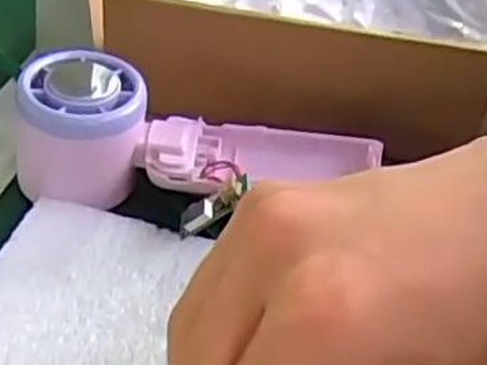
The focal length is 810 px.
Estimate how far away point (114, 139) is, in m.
0.327
